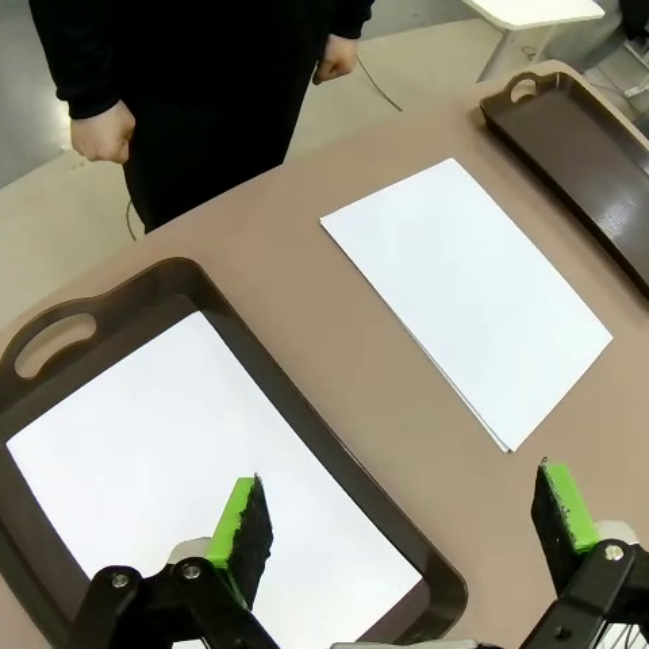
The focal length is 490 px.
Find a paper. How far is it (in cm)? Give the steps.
Pixel: (482, 300)
Edge pixels: (391, 185), (561, 398)
Size in pixels = √((561 - 391)² + (398 - 185)²) = 273 px
Actual size ≈ 29.9 cm
Depth = focal length · actual size / size in pixels = 490 · 29.9 / 273 = 53.7 cm
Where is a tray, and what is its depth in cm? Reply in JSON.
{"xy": [594, 162], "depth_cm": 66.9}
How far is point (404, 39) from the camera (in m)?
2.187
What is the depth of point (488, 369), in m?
0.474
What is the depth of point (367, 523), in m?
0.376
